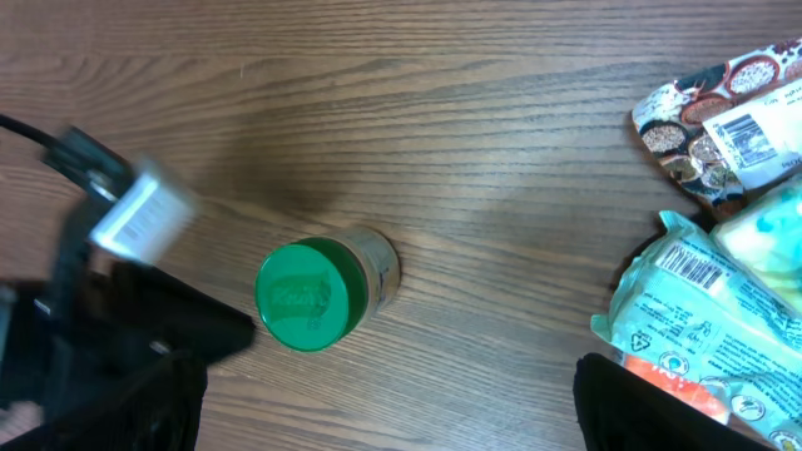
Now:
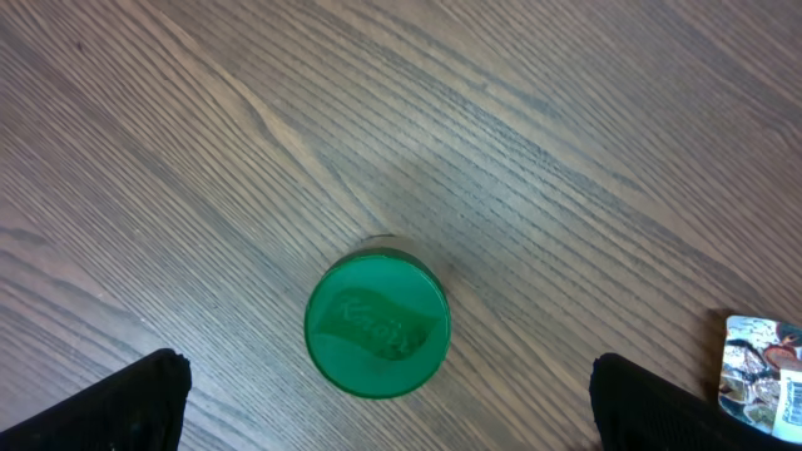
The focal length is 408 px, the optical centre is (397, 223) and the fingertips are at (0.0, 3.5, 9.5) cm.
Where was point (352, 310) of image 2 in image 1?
[281, 295]
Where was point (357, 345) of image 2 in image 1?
[297, 316]
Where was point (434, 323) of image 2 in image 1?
[328, 275]
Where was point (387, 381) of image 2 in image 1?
[327, 331]
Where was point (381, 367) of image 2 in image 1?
[317, 323]
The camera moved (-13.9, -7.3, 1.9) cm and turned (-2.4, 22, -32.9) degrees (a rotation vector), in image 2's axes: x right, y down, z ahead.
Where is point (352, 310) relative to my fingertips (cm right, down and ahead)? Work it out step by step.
Same point in image 1: (281, 295)
Lens distortion: small
With the camera's turn undone = (281, 295) rotated by (2.4, -22, 32.9) degrees = (67, 150)
Shift in x = 67 − 352 = -285 px
Pixels from centre = 67 − 397 = -330 px
Depth = (focal length × move right − pixels from centre × move ahead) ÷ shift = (408 × (-13.9) − (-330) × 1.9) ÷ (-285) = (-5671.2 − (-627)) ÷ (-285) = -5044.2 ÷ (-285) = 17.7 cm
Right of the camera = (x − centre x) × depth ÷ focal length = (352 − 397) × 17.7 ÷ 408 = -2.0 cm
Down from the camera = (y − centre y) × depth ÷ focal length = (310 − 223) × 17.7 ÷ 408 = 3.8 cm
From the fingertips = (right, down, depth) − fingertips = (-2.0, 3.8, 17.7) − (0.0, 3.5, 9.5) = (-2.0, 0.3, 8.2) cm
Would closing now pinch that exact spot? no
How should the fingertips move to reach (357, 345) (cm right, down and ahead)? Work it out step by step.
Same point in image 1: (297, 316)
Lens distortion: small
With the camera's turn undone = (297, 316) rotated by (2.4, -22, 32.9) degrees = (73, 183)
Shift in x = 73 − 357 = -284 px
Pixels from centre = 73 − 397 = -324 px
Depth = (focal length × move right − pixels from centre × move ahead) ÷ shift = (408 × (-13.9) − (-324) × 1.9) ÷ (-284) = (-5671.2 − (-615.6)) ÷ (-284) = -5055.6 ÷ (-284) = 17.8 cm
Right of the camera = (x − centre x) × depth ÷ focal length = (357 − 397) × 17.8 ÷ 408 = -1.7 cm
Down from the camera = (y − centre y) × depth ÷ focal length = (345 − 223) × 17.8 ÷ 408 = 5.3 cm
From the fingertips = (right, down, depth) − fingertips = (-1.7, 5.3, 17.8) − (0.0, 3.5, 9.5) = (-1.7, 1.8, 8.3) cm
Would closing now pinch that exact spot? no
